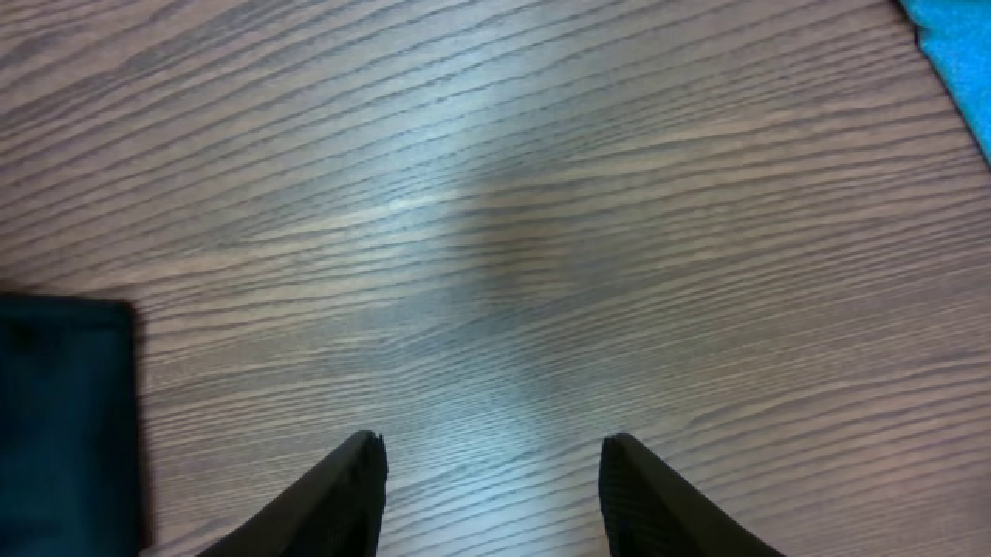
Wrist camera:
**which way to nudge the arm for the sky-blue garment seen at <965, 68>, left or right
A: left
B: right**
B

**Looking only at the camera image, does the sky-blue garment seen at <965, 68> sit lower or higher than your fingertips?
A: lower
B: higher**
B

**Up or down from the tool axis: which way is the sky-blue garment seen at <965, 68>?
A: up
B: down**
A

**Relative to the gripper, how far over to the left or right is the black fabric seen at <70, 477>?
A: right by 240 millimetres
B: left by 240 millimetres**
B

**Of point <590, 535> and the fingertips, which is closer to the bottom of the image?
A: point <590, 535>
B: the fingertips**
A

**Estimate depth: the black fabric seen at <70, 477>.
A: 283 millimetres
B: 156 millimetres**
A

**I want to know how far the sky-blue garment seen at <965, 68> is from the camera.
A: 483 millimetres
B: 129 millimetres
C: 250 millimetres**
C

